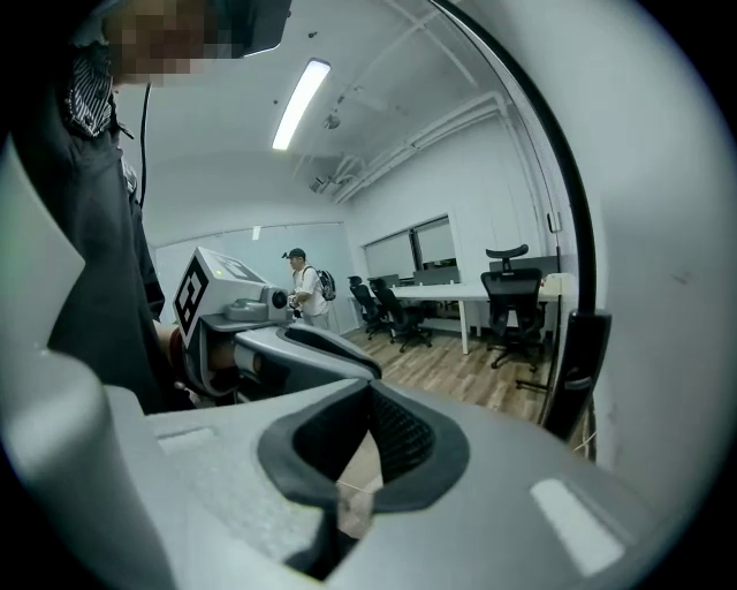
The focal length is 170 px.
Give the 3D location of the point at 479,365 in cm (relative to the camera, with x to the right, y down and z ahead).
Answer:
(138.9, 89.3, 189.6)

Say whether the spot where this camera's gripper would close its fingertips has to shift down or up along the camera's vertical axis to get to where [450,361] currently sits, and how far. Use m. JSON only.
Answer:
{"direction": "down", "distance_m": 0.852}

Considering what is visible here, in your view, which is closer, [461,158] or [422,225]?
[461,158]

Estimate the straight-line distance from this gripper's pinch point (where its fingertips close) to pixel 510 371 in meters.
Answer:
2.38

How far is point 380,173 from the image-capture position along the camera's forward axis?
114.44 inches

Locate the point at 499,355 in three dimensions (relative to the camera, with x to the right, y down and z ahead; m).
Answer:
(1.736, 0.809, 1.948)

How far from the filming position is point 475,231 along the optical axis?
7.887ft

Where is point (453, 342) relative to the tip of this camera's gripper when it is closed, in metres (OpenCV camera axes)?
(1.359, 0.718, 2.497)

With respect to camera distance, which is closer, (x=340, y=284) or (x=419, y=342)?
(x=419, y=342)

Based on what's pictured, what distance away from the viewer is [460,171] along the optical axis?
7.313ft

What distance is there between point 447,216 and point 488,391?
105.07 inches

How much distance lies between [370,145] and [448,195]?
1.71m

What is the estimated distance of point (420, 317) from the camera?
2.74 meters

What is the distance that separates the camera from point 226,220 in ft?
8.00

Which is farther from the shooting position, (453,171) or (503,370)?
(453,171)

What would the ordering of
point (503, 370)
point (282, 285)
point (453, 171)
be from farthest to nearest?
point (282, 285) → point (453, 171) → point (503, 370)

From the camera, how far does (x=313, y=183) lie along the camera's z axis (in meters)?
3.36

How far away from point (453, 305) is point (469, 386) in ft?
5.99

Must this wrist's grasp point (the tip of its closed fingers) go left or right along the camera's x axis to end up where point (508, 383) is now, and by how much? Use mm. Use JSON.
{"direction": "right", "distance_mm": 1504}

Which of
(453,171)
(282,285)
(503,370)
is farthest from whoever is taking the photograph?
(282,285)

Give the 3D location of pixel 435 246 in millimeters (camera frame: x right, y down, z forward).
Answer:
(1233, -908, 3052)

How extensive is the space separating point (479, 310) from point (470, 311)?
155 millimetres

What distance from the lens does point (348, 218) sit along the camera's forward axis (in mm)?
4106

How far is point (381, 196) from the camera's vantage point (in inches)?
134.45

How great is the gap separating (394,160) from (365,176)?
26.27 inches

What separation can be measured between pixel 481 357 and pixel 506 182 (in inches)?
97.82

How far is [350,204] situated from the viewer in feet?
13.41
